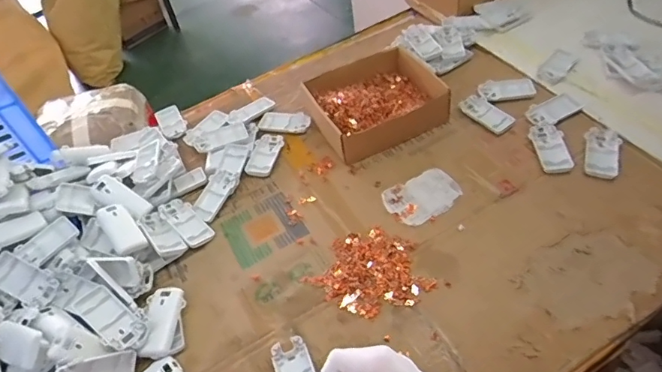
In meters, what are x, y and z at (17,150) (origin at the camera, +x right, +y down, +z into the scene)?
(-0.501, -0.057, 0.756)

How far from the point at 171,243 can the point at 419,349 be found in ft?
1.243

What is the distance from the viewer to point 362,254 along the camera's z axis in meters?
0.664

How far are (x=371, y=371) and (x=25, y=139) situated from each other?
2.133 feet

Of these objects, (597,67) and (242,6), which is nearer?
(597,67)

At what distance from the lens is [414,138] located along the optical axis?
808 mm

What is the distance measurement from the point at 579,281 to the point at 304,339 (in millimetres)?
362

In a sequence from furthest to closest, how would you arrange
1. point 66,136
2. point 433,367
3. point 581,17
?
point 66,136, point 581,17, point 433,367

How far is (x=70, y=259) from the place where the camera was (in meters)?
0.660

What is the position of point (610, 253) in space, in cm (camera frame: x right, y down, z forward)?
(37.0, 8.9, 62.7)

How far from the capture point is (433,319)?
597 mm

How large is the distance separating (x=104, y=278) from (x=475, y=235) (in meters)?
0.507

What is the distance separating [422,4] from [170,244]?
28.58 inches

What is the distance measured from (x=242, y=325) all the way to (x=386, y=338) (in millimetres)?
188

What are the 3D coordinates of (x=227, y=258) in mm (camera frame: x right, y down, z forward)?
(-153, 107, 697)

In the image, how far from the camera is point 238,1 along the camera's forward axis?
2.410m

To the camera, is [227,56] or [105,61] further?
[227,56]

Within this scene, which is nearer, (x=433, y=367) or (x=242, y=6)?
(x=433, y=367)

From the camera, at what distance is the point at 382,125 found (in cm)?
77.2

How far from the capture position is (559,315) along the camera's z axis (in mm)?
585

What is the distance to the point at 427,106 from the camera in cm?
78.6

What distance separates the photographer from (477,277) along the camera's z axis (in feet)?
2.043

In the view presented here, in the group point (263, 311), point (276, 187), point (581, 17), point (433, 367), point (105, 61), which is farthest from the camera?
point (105, 61)
